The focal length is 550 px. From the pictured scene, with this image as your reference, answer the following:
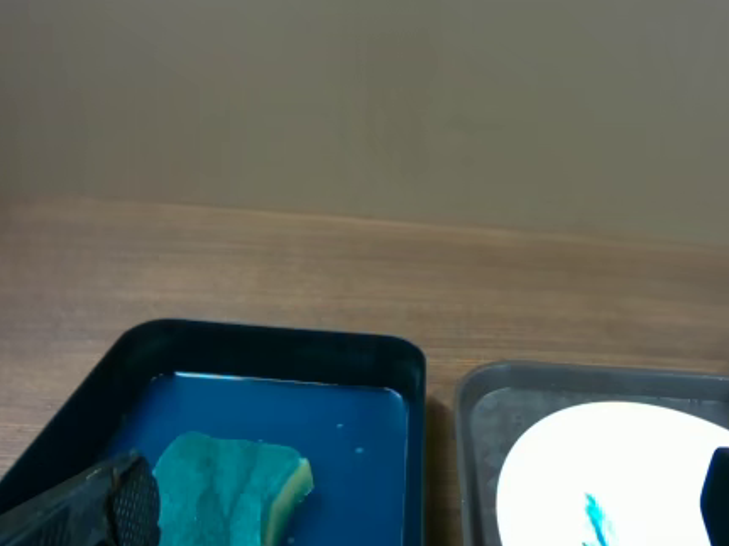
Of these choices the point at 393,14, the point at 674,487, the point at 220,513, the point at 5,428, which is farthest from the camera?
the point at 393,14

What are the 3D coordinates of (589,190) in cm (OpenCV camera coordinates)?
(24.8, -9.2, 58.1)

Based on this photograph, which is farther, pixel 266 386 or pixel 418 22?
pixel 418 22

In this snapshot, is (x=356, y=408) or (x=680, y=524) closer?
(x=680, y=524)

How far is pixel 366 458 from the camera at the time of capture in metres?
0.313

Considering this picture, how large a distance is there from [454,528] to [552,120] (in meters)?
0.423

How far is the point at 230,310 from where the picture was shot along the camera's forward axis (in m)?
0.451

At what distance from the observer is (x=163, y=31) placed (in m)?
0.544

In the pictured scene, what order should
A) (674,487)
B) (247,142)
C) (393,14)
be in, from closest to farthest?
(674,487), (393,14), (247,142)

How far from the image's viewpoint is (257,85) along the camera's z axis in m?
0.561

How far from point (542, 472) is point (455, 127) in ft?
1.234

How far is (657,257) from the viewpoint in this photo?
567 mm

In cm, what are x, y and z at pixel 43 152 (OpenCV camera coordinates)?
(-33.2, -12.5, 61.8)

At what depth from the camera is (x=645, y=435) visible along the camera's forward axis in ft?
1.017

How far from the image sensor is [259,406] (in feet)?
1.143

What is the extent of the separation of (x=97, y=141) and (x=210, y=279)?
9.09 inches

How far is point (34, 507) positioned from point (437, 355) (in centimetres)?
34.4

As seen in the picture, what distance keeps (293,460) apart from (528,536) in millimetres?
121

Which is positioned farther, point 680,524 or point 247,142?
point 247,142

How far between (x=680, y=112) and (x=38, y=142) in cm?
66.5

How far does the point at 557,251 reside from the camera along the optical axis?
1.867 feet

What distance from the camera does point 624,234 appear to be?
602 millimetres

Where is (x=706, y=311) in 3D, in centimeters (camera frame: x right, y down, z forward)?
(31.5, 3.6, 47.1)
